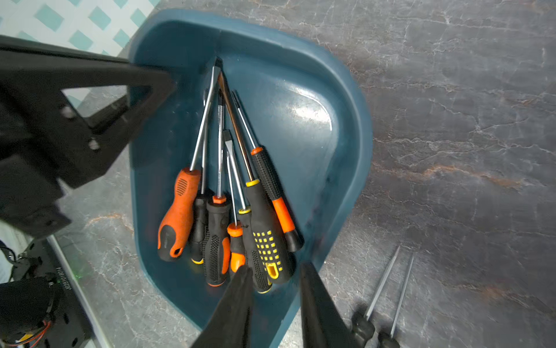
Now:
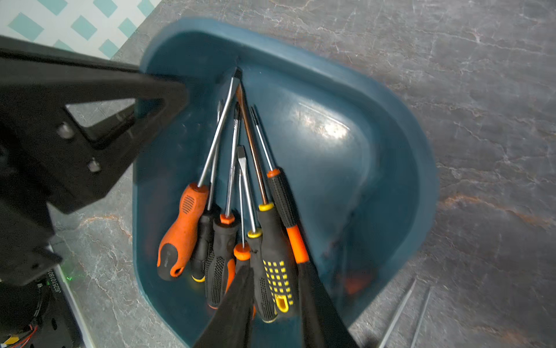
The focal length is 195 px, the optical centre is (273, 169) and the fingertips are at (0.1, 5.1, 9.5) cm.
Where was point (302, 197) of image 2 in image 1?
[284, 173]
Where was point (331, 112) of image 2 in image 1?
[302, 89]
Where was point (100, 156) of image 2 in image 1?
[98, 137]
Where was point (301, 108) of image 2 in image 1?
[277, 89]
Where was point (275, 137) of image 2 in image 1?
[256, 119]
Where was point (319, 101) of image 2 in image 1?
[292, 80]
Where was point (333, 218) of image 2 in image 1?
[313, 187]
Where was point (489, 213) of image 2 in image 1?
[465, 179]
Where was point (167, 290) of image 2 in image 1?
[170, 272]
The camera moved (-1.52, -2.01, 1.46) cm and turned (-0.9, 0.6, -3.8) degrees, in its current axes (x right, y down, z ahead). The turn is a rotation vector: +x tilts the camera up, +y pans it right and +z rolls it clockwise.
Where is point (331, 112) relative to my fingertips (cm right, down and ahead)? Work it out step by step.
In image 1: (302, 89)
Lens distortion: small
With the camera's turn undone = (302, 89) rotated by (0.9, -0.6, 3.8) degrees = (305, 88)
Parallax in x = 305 − 331 = -26 px
Pixels from centre = 305 − 273 = 32 px
Depth = (focal length × move right − pixels from centre × move ahead) ÷ parallax = (195 × (-1.52) − 32 × 1.46) ÷ (-26) = (-296.4 − 46.72) ÷ (-26) = -343.12 ÷ (-26) = 13.2 cm
Right of the camera ≈ 3.9 cm
Down from the camera ≈ -3.6 cm
Offset = (right, down, depth) − fingertips = (3.9, -3.6, 13.2) − (0.1, 5.1, 9.5) = (3.8, -8.7, 3.7) cm
Between the fingers? no
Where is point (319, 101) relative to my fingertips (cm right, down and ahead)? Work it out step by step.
In image 1: (292, 80)
Lens distortion: small
With the camera's turn undone = (292, 80) rotated by (0.9, -0.6, 3.8) degrees = (296, 78)
Parallax in x = 296 − 319 = -23 px
Pixels from centre = 296 − 273 = 23 px
Depth = (focal length × move right − pixels from centre × move ahead) ÷ parallax = (195 × (-1.52) − 23 × 1.46) ÷ (-23) = (-296.4 − 33.58) ÷ (-23) = -329.98 ÷ (-23) = 14.3 cm
Right of the camera ≈ 3.4 cm
Down from the camera ≈ -4.6 cm
Offset = (right, down, depth) − fingertips = (3.4, -4.6, 14.3) − (0.1, 5.1, 9.5) = (3.3, -9.7, 4.8) cm
Between the fingers? no
